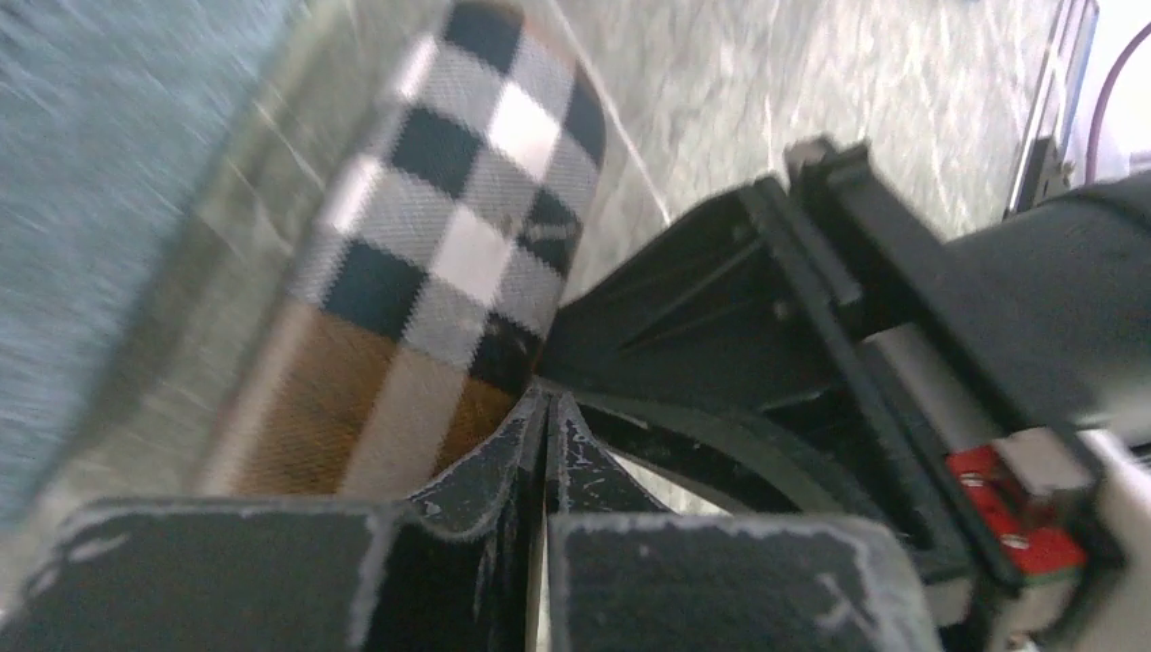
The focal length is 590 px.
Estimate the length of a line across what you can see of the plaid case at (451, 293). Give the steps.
Actual size ≈ 5.9 cm
Endpoints: (313, 228), (543, 337)
Apparent size = √((543 − 313)² + (337 − 228)²) = 255 px
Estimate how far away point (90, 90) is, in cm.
9.5
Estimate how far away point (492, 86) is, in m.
0.14
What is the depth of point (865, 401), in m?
0.10
